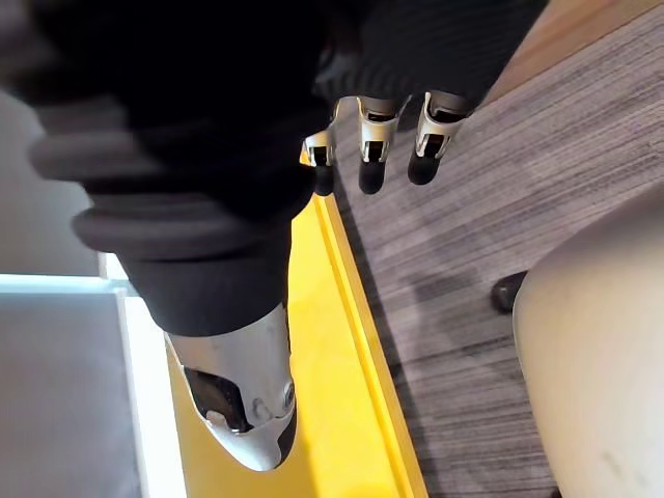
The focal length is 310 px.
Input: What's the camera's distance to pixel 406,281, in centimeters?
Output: about 64.7 cm
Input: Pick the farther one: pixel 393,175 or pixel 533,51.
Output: pixel 393,175
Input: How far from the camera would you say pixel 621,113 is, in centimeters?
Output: about 49.7 cm
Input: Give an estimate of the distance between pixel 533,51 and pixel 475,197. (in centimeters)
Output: about 24.1 cm
